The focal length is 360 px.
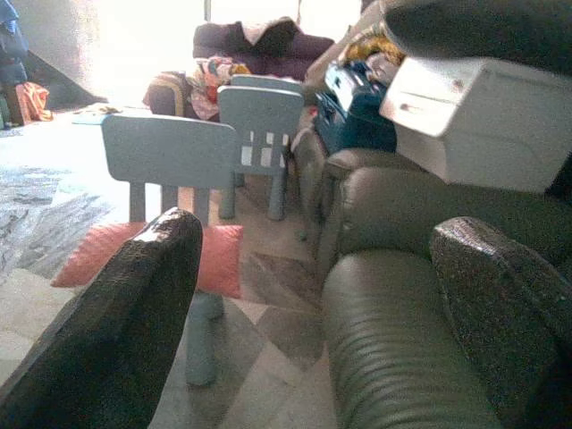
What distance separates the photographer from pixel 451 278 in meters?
0.091

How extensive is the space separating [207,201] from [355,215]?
0.443 meters

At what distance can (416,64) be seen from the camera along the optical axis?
108.6 cm

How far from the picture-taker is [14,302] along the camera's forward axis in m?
1.156

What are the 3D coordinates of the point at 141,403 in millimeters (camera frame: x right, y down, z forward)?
(-27, 36, 67)

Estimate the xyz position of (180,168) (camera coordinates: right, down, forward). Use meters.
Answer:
(-0.302, -0.117, 1.028)

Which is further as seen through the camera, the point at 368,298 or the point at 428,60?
the point at 428,60

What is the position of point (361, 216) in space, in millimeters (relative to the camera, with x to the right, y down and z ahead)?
(181, 18, 887)

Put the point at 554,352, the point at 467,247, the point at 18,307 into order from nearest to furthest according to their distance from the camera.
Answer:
1. the point at 554,352
2. the point at 467,247
3. the point at 18,307

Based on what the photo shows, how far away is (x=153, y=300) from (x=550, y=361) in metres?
0.070

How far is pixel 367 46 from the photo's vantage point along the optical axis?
1.552 meters

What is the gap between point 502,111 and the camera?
88.0 centimetres

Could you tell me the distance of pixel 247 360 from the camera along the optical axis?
1076 millimetres

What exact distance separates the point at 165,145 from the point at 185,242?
3.244ft

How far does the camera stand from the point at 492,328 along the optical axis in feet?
0.245

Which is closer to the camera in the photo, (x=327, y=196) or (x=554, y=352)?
(x=554, y=352)

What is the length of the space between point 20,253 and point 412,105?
150.7 centimetres

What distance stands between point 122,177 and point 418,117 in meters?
0.842

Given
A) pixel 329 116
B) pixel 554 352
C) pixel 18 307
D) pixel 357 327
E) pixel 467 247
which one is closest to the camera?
pixel 554 352

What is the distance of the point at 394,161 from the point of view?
1.128 metres

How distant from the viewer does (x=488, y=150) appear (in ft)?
3.036

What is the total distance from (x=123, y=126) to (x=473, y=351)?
104.8 cm

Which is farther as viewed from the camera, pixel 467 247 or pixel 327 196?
pixel 327 196
